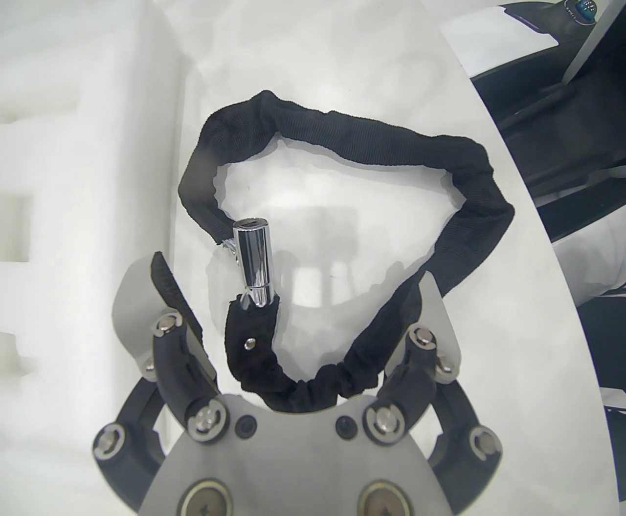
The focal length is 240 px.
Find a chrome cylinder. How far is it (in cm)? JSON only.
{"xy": [251, 237], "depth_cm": 11.8}
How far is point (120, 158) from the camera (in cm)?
12.5
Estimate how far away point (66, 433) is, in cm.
13.0
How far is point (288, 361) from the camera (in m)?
0.157
